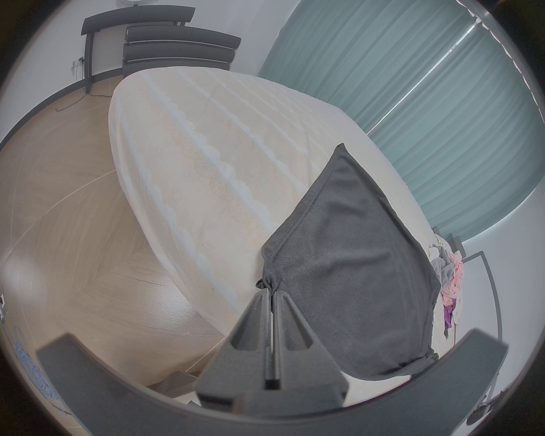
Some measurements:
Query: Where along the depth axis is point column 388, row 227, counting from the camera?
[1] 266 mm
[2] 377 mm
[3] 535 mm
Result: 1
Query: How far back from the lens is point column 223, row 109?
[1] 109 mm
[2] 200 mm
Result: 2
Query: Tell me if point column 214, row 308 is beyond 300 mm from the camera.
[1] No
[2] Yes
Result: 1
